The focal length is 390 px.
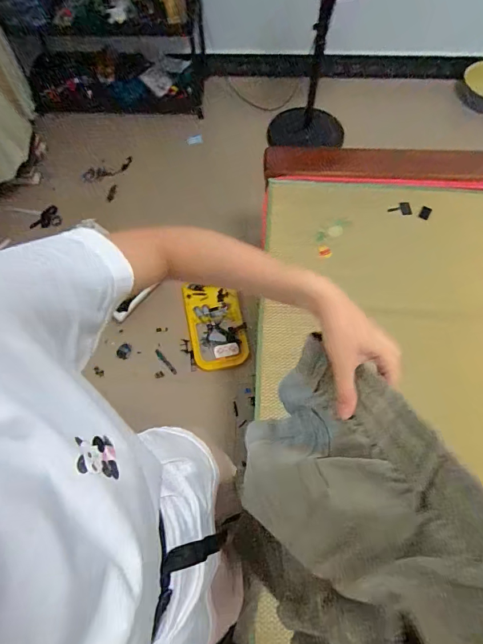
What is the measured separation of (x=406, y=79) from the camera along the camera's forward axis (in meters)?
2.146

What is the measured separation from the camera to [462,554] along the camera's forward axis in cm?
23.3

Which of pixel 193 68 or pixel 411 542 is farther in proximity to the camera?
pixel 193 68

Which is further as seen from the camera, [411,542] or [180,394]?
[180,394]

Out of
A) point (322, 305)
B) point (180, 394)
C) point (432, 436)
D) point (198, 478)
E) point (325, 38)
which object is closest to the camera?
point (432, 436)

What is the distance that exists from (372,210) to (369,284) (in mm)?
252

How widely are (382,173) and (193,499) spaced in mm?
1167

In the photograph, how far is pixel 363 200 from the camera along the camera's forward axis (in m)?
1.250

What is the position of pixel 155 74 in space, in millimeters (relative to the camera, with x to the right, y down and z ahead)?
(-410, -1173, 1833)

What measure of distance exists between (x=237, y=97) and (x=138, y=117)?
530mm

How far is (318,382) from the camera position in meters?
0.397

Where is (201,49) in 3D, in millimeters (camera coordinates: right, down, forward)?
(-189, -1299, 1846)

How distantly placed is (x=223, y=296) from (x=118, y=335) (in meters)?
0.442

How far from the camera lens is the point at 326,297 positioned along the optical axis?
1.208ft

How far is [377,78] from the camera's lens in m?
2.115

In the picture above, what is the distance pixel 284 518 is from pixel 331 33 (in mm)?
2013

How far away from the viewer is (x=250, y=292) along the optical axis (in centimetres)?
41.2

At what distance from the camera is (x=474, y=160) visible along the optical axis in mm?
1274

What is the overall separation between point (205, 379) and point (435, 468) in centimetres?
123.6

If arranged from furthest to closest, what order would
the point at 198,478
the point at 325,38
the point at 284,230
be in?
the point at 325,38, the point at 284,230, the point at 198,478

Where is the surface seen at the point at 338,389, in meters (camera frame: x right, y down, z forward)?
(0.092, 0.064, 0.366)

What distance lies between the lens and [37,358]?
0.867 ft
